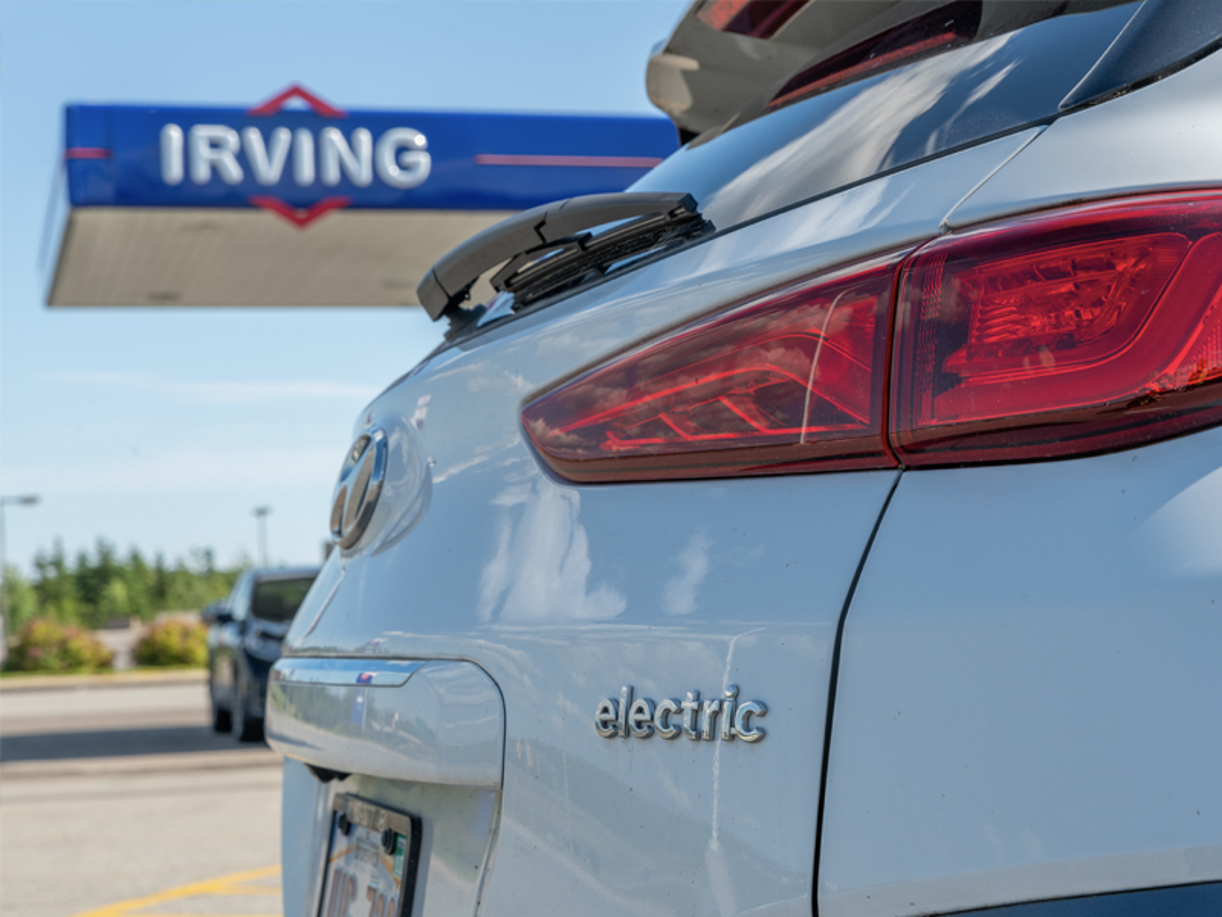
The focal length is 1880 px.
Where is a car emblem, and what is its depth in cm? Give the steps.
Pixel: (682, 717)
Endpoints: (594, 716), (766, 716)
Span in pixels = 766 - 594 = 172 px
Physical span ≈ 11.0 cm
Depth = focal length * physical span / span in pixels = 1880 * 11.0 / 172 = 120.2 cm
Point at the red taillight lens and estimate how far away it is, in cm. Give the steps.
Pixel: (737, 392)
Endpoints: (538, 447), (886, 346)
Span in pixels = sqrt((886 - 538)^2 + (447 - 346)^2) = 362 px
Physical span ≈ 24.5 cm
Depth = focal length * physical span / span in pixels = 1880 * 24.5 / 362 = 127.2 cm
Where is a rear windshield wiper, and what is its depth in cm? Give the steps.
Pixel: (559, 245)
Endpoints: (416, 291), (694, 205)
Span in pixels = sqrt((694 - 416)^2 + (291 - 205)^2) = 291 px
Physical span ≈ 23.7 cm
Depth = focal length * physical span / span in pixels = 1880 * 23.7 / 291 = 153.1 cm
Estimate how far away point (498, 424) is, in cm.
143.5
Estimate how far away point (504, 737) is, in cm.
131.9
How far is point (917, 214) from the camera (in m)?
1.224
